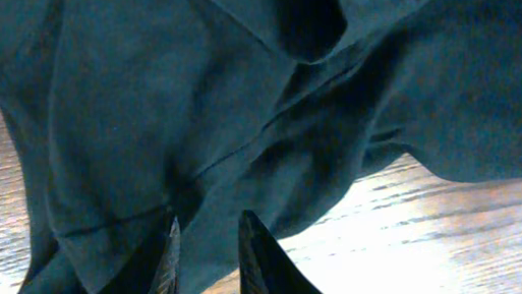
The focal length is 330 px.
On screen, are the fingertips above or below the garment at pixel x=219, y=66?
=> below
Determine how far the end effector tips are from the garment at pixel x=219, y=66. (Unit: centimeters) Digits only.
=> 5.7
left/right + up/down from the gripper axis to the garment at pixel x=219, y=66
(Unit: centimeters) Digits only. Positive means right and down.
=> (0.3, -3.3)
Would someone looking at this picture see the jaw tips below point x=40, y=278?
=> no
